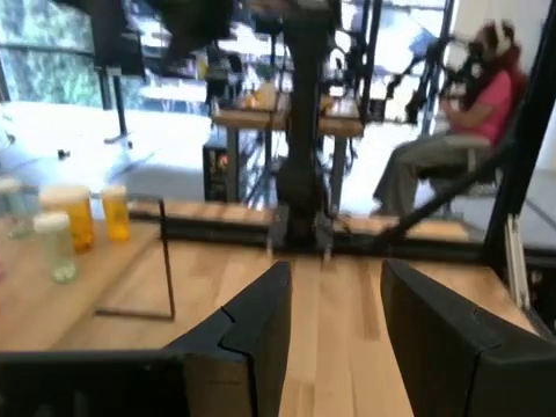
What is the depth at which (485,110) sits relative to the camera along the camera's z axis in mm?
2033

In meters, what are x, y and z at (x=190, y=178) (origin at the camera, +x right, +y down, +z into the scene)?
(-0.726, -0.247, 3.193)

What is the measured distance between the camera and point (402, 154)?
7.401ft

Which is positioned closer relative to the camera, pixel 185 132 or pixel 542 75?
pixel 542 75

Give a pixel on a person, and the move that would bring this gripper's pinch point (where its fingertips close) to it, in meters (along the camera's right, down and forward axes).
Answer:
(472, 110), offset (1.107, -0.587, 1.991)

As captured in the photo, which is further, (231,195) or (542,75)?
(231,195)

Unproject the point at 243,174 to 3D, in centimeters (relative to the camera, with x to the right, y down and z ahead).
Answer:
(-21.1, -21.5, 238.8)

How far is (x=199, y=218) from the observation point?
2.597 feet

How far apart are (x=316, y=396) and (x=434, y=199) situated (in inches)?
15.91

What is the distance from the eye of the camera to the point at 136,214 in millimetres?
783

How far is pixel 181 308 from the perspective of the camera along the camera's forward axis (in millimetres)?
553

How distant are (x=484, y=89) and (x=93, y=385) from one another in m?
2.40

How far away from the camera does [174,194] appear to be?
114.25 inches

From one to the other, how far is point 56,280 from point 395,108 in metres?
2.07

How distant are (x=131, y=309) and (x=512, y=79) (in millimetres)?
2219

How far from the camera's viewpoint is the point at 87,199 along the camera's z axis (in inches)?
15.58

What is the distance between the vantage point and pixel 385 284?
0.10 metres

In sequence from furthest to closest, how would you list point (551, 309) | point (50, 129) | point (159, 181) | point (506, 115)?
point (50, 129), point (159, 181), point (506, 115), point (551, 309)
